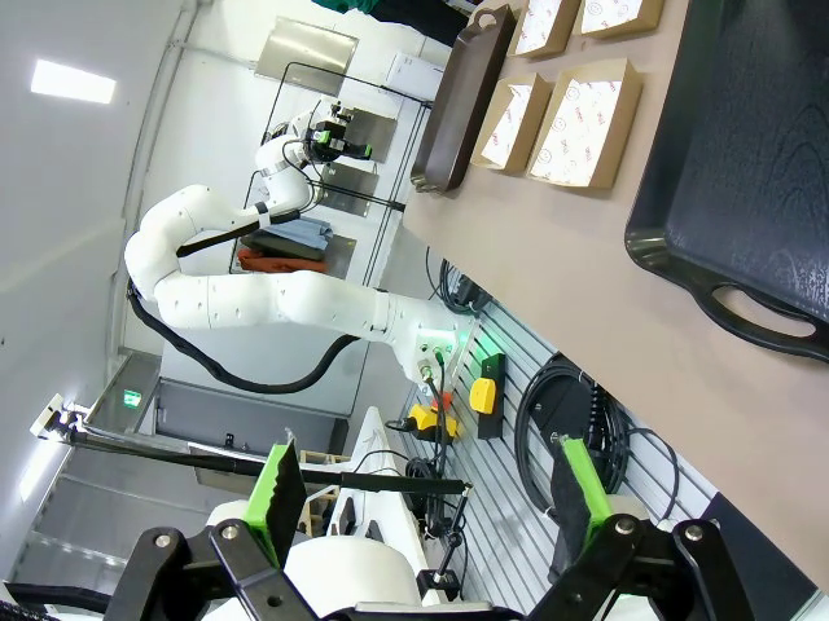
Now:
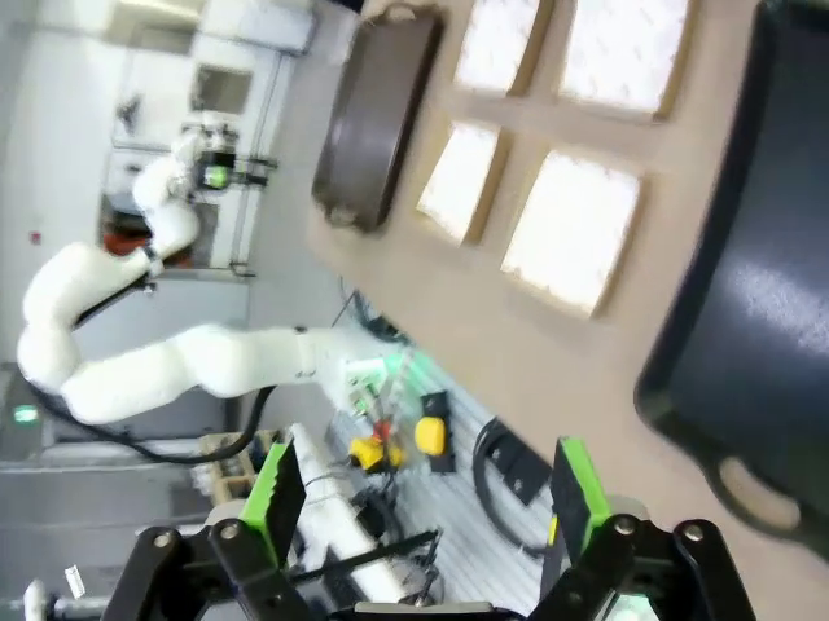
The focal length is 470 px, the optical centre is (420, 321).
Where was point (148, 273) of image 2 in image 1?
[256, 223]
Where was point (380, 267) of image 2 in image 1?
[451, 222]
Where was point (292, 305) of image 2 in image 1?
hidden
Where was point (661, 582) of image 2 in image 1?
on the gripper
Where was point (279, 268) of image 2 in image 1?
hidden
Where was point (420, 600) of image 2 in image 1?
[439, 571]
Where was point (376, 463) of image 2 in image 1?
[429, 428]
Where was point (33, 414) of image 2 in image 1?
[138, 400]
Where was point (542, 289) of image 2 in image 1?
[560, 184]
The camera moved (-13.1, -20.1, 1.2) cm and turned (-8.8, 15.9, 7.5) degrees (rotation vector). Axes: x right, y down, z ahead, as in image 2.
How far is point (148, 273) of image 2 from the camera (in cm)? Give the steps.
Match in image 1: (256, 223)
Lens distortion: too large to triangulate
Estimated depth ≈ 84.0 cm
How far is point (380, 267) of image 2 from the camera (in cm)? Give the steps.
Match in image 1: (451, 222)
Lens distortion: small
Without the rotation = (451, 222) rotated by (8.8, -15.9, -7.5) degrees = (298, 145)
Shift in y = 145 − 267 = -122 px
Pixels from centre = 145 − 321 = -176 px
Depth = (focal length × move down − pixels from centre × move ahead) / shift = (470 × (-20.1) − (-176) × 1.2) / (-122) = (-9447 − (-211.2)) / (-122) = -9235.8 / (-122) = 75.7 cm
